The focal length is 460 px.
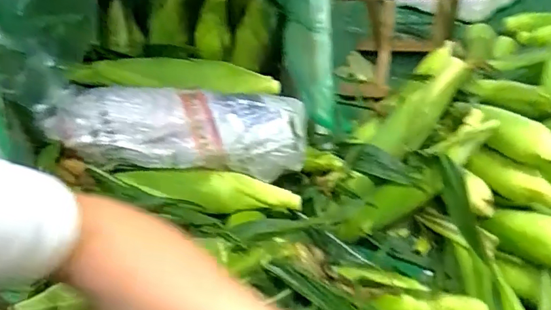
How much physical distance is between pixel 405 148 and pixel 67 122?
450 mm

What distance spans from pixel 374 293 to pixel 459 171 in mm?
187

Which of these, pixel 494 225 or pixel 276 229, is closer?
pixel 276 229

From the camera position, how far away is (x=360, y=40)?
1257 mm

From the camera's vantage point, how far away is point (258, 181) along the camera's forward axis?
2.096 feet

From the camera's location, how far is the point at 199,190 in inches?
24.14

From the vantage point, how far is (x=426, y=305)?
532mm

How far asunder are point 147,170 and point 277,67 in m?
0.269

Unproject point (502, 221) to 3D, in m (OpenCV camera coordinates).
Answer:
(0.287, 0.084, 0.568)

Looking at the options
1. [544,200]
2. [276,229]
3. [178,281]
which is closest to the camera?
[178,281]

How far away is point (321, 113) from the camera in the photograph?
2.317 feet

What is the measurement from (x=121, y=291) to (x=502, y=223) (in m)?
0.459

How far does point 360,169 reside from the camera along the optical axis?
0.649 metres

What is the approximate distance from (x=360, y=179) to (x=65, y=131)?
39.4 cm

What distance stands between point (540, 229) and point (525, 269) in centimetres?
6.1

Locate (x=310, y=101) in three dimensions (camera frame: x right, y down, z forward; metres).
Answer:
(0.055, -0.083, 0.702)

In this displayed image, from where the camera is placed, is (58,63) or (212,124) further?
(212,124)

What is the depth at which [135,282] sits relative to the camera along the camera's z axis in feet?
1.067

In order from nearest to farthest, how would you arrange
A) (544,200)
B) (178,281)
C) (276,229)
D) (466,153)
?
(178,281) → (276,229) → (544,200) → (466,153)

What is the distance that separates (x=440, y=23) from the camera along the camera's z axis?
111.2 centimetres

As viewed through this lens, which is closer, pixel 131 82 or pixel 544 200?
pixel 544 200

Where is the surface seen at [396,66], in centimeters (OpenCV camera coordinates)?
(28.8, -21.0, 106.7)

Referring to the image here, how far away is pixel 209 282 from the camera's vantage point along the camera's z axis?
32.9 cm
